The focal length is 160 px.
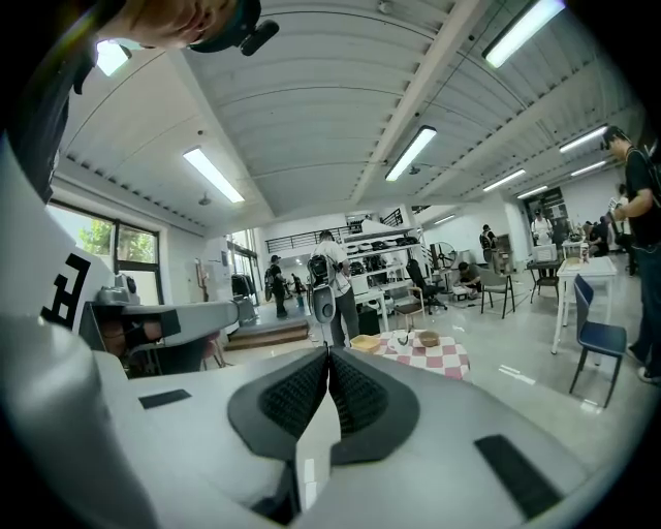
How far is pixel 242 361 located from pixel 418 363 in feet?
9.099

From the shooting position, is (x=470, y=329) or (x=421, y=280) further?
(x=421, y=280)

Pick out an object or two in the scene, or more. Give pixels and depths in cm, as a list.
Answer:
- cup (403, 336): 67.5 cm

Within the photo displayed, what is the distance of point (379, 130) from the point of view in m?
1.629

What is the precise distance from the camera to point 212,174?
52.99 inches

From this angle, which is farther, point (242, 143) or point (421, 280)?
point (421, 280)

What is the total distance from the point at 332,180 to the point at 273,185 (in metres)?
1.081

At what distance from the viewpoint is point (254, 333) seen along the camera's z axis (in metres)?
2.995

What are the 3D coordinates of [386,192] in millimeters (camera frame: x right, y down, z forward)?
(1383, -1835, 3548)

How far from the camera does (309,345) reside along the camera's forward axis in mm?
2591

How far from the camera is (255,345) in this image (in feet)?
8.953

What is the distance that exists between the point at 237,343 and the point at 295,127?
149.53 inches

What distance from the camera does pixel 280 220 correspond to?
11.419ft

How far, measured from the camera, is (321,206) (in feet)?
11.759

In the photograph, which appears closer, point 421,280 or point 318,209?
point 421,280

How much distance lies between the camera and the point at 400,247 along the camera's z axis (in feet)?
10.769

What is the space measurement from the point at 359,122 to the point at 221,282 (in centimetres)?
449.8

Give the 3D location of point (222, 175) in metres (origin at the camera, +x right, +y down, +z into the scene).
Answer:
(-1.274, -1.067, 1.447)
